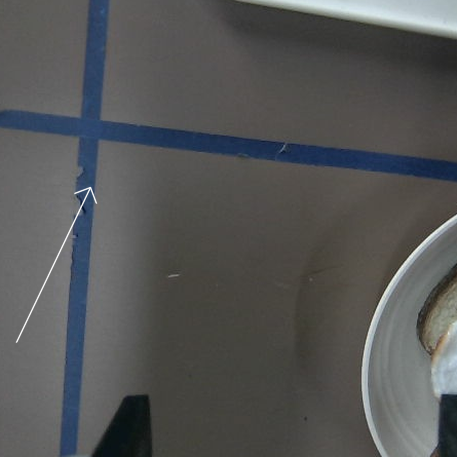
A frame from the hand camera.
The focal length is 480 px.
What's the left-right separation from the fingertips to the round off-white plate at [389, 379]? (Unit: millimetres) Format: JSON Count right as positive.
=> {"right_mm": 60}
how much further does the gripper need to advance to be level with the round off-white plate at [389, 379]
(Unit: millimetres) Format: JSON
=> {"value_mm": 94}
